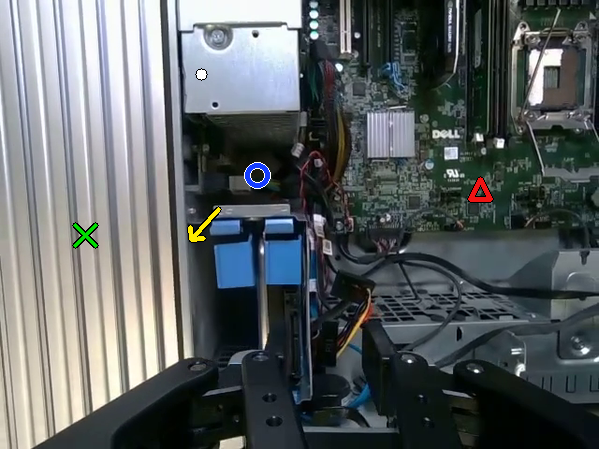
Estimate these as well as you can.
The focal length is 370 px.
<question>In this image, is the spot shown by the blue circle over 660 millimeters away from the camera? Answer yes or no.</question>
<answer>no</answer>
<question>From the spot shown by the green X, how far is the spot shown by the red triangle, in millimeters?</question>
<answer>around 394 millimeters</answer>
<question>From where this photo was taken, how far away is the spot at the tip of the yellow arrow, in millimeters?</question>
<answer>around 211 millimeters</answer>
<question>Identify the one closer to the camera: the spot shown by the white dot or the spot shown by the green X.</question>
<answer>the spot shown by the white dot</answer>
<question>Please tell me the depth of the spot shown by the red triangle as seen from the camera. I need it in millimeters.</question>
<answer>around 354 millimeters</answer>
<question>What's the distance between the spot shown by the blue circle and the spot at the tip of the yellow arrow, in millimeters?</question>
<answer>around 148 millimeters</answer>
